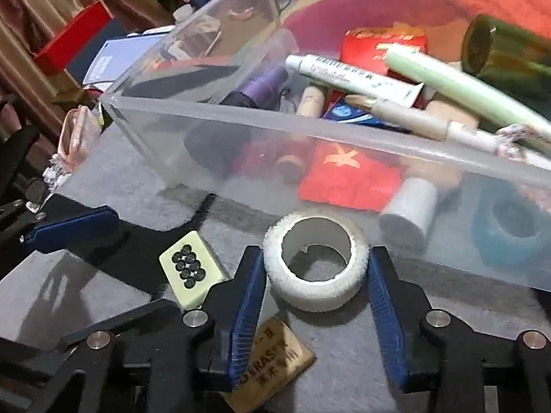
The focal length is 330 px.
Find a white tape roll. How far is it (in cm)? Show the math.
Pixel: (299, 229)
Edges: (316, 210), (316, 311)
Span in pixels = 311 - 210 = 101 px
Actual span: about 3.9 cm
Distance from the camera = focal length * actual span / span in pixels = 330 * 3.9 / 101 = 12.7 cm
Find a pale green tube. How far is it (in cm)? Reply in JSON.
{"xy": [456, 85], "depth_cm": 15.5}
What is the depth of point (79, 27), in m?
0.768
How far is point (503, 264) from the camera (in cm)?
10.6
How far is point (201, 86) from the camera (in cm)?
19.5
